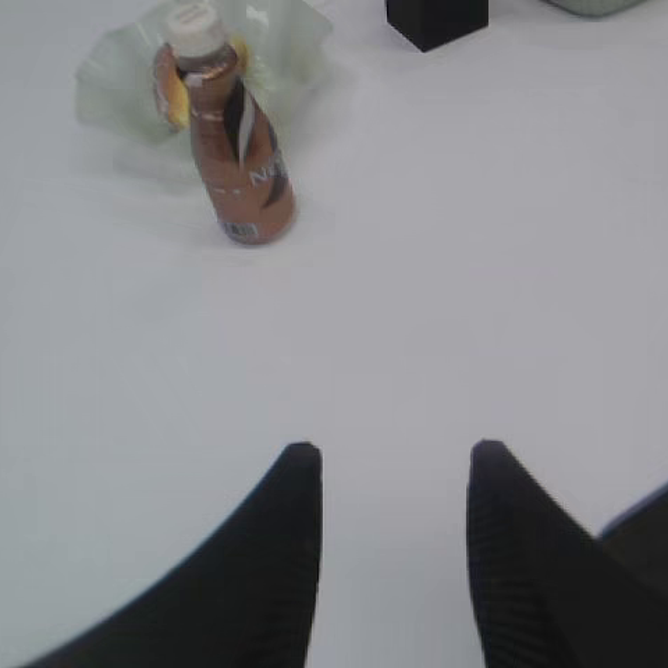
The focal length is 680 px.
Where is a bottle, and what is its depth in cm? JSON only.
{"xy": [235, 149], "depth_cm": 43.3}
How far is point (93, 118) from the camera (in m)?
0.538
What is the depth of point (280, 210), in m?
0.483
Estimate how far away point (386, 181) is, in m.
0.524
